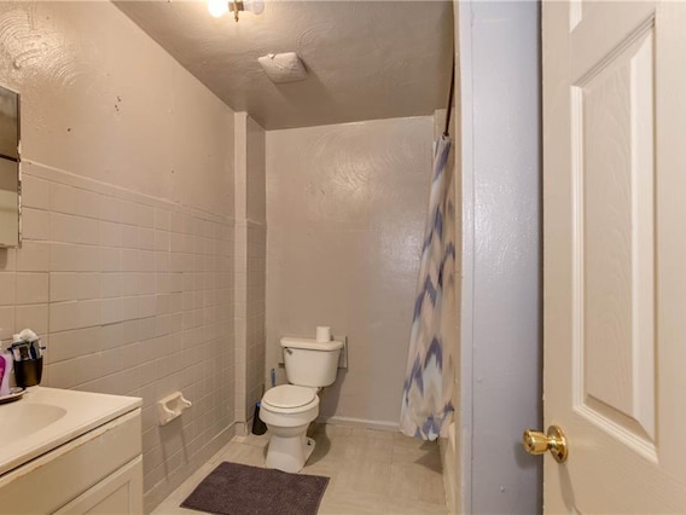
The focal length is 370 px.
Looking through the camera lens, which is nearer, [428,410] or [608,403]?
[608,403]

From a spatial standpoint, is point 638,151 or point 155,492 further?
point 155,492

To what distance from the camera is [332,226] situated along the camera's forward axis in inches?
108

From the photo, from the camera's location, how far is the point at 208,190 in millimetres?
2199

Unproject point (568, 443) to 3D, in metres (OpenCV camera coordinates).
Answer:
(0.37, 0.31, 0.63)

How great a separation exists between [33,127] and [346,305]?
2030mm

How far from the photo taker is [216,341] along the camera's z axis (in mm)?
2263

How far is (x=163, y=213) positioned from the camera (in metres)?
1.80

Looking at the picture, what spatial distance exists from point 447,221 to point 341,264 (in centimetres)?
114

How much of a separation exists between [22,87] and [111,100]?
1.23 feet

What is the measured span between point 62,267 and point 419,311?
1.59 m

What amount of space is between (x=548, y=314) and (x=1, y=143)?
1.56 m

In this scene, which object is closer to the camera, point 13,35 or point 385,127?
point 13,35

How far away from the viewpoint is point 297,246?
2814mm

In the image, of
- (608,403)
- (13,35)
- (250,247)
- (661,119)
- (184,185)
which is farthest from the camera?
(250,247)

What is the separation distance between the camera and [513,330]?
2.59 feet

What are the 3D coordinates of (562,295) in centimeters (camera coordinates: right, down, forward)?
(38, 7, 65)

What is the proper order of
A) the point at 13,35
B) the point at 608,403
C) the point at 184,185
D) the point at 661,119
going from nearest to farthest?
the point at 661,119, the point at 608,403, the point at 13,35, the point at 184,185

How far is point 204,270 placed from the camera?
214cm

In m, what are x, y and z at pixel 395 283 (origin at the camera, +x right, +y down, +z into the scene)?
(0.37, 0.19, 2.66)

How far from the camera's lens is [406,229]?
105 inches

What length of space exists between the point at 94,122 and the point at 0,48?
359 mm

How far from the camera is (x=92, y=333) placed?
4.61 feet
